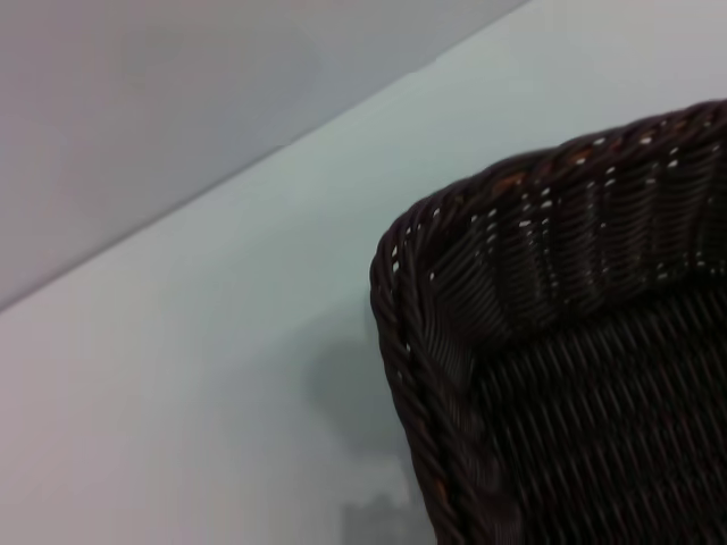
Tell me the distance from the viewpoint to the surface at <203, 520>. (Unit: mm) 388 millimetres
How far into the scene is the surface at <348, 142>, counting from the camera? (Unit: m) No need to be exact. 0.49 metres
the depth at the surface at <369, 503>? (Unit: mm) 379 millimetres
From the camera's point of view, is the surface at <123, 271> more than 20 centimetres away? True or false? true
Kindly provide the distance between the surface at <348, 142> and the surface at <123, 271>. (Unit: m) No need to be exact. 0.18 metres
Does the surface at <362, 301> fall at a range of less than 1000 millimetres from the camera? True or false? true
